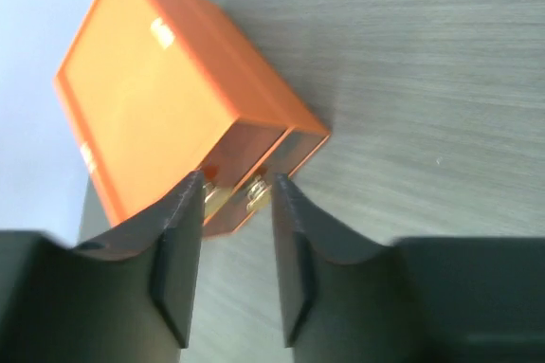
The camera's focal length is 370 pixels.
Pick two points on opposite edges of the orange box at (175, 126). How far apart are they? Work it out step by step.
Physical span: about 25.0 cm
Edges: (79, 30), (248, 198)
Apparent span = sqrt((248 - 79)^2 + (198 - 30)^2) = 238 px
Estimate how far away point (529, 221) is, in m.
0.262
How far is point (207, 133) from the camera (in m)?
0.266
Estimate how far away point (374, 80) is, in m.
0.339
